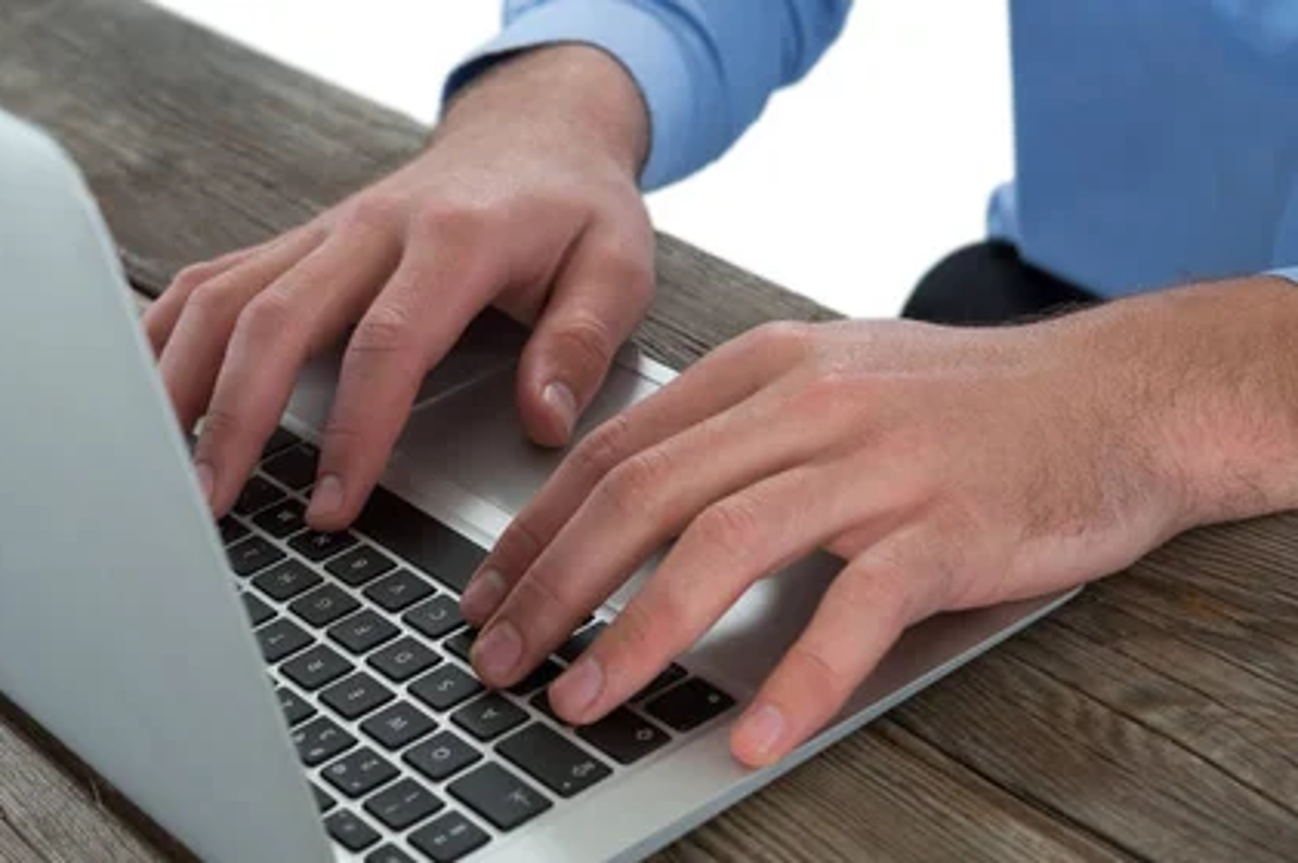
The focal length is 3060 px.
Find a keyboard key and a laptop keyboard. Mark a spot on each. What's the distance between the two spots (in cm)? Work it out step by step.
Keyboard key: at (420, 540), depth ≈ 115.5 cm
Laptop keyboard: at (417, 682), depth ≈ 106.8 cm
Gap in the image plane ≈ 5.2 cm
Depth gap = 115.5 - 106.8 = 8.7 cm
Distance = √(gap in the image plane² + depth gap²) = √(5.2² + 8.7²) = 10.1 cm
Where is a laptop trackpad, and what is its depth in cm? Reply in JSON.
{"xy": [497, 436], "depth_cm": 122.5}
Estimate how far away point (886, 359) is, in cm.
113.4
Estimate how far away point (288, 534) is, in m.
1.17
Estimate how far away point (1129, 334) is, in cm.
116.3
